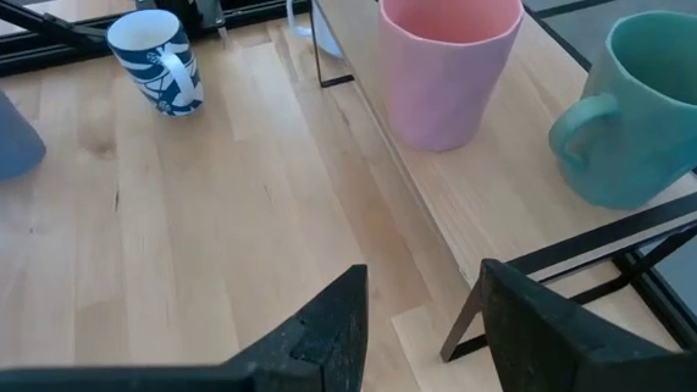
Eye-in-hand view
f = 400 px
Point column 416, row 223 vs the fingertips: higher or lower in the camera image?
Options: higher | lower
higher
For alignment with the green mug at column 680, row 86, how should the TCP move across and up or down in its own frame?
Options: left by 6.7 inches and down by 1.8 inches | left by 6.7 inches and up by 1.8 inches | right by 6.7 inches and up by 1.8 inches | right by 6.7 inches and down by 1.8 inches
right by 6.7 inches and up by 1.8 inches
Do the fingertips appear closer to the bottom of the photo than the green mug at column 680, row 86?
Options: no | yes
yes
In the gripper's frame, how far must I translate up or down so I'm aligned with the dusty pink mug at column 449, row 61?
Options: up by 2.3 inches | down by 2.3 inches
up by 2.3 inches
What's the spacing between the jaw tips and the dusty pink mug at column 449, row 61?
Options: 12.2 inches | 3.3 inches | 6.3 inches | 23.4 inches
6.3 inches
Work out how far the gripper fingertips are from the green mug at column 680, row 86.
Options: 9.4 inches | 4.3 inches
9.4 inches
